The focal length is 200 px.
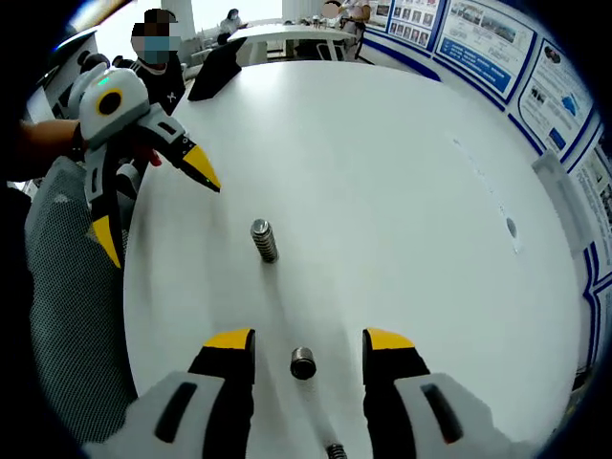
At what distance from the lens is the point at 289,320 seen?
0.16m

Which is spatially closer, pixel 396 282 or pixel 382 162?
pixel 396 282

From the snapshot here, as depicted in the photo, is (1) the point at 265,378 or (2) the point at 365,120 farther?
(2) the point at 365,120

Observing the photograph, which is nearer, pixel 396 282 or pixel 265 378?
pixel 265 378

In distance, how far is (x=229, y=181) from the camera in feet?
0.73

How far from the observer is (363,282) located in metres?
0.18

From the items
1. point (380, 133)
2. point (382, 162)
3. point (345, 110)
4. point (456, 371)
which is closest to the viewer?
point (456, 371)

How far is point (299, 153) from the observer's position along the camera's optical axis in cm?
24.9

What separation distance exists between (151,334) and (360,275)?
223mm

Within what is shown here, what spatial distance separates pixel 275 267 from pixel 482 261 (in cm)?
26.0

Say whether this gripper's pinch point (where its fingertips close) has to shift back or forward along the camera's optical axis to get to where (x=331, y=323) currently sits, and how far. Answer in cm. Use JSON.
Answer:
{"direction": "forward", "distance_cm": 3.6}

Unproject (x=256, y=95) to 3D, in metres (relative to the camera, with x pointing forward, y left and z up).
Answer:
(0.331, 0.110, 0.293)

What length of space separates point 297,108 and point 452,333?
15.75 inches

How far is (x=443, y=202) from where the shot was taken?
0.752 ft

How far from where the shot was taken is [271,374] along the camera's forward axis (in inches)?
5.49

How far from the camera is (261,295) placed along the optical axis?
17.0cm

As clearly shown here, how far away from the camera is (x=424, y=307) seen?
169 mm

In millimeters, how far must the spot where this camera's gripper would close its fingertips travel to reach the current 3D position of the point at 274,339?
51

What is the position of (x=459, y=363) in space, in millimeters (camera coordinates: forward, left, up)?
(140, -162, -137)

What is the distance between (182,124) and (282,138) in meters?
0.22

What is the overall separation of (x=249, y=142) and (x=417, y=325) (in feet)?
1.01

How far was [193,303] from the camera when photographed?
0.16m

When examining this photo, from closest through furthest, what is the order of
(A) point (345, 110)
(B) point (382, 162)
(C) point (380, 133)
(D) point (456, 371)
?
(D) point (456, 371) → (B) point (382, 162) → (C) point (380, 133) → (A) point (345, 110)

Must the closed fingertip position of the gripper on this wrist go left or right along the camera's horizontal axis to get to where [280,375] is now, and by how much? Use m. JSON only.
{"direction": "left", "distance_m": 0.029}

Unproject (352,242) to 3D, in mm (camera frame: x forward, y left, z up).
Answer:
(196, -42, -5)

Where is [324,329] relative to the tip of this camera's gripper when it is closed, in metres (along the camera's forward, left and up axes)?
(0.034, -0.009, -0.017)

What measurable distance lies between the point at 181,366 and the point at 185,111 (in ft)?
1.52
